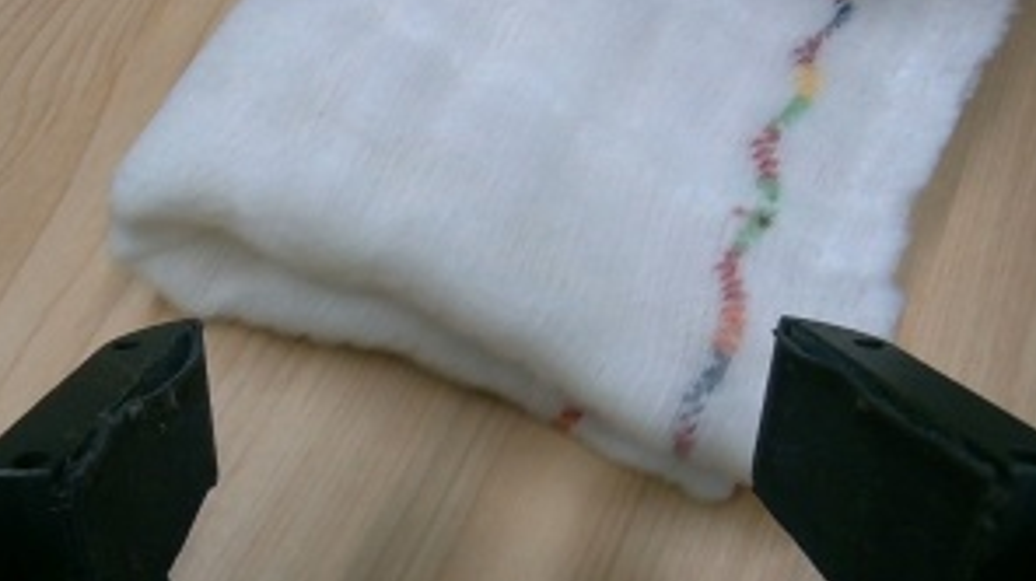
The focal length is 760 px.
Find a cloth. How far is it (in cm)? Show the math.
Location: (523, 173)
Opposite edges: (235, 7), (900, 248)
Apparent size = √((900 - 235)² + (248 - 7)²) = 707 px
True size ≈ 13.6 cm
Distance = focal length · true size / apparent size = 760 · 13.6 / 707 = 14.6 cm
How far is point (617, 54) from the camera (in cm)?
15.0
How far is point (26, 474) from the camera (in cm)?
6.4
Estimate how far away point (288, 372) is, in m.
0.145
